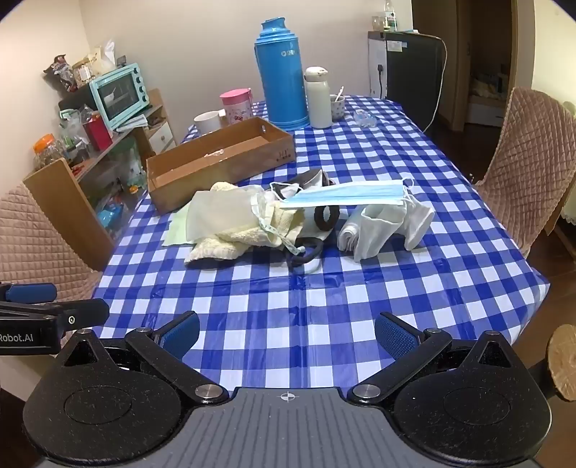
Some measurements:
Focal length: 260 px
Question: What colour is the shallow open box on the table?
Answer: The shallow open box is brown.

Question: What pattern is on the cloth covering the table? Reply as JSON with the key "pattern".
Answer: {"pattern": "checked"}

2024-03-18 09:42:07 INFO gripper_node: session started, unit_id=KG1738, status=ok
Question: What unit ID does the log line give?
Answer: The unit ID is KG1738.

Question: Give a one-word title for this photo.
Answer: Tabletop

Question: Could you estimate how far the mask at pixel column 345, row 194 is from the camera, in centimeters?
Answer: Around 37.7 cm

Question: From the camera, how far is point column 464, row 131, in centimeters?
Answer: Around 231.7 cm

